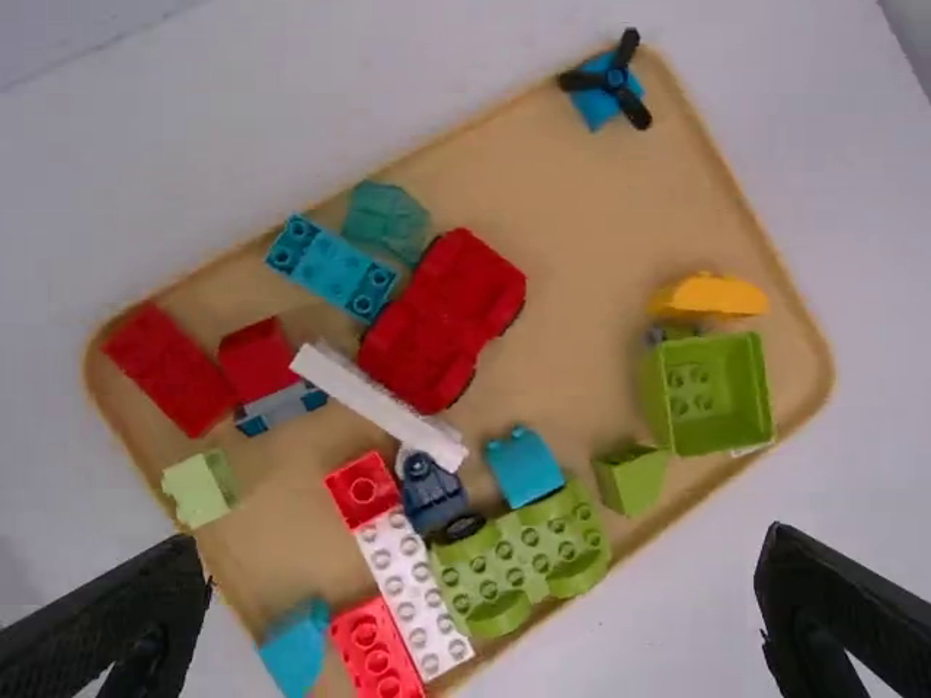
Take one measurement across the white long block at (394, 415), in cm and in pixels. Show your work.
Physical size ≈ 9.9 cm
Edges: (297, 353), (463, 460)
Apparent size = √((463 − 297)² + (460 − 353)²) = 197 px
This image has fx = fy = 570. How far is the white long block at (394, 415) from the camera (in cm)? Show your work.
Distance = focal length × physical size ÷ apparent size = 570 × 9.9 ÷ 197 = 28.6 cm
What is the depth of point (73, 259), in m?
0.301
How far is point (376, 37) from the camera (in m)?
0.338
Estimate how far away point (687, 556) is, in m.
0.357
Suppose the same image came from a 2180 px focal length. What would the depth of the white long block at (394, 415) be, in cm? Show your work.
Distance = focal length × physical size ÷ apparent size = 2180 × 9.9 ÷ 197 = 109.6 cm
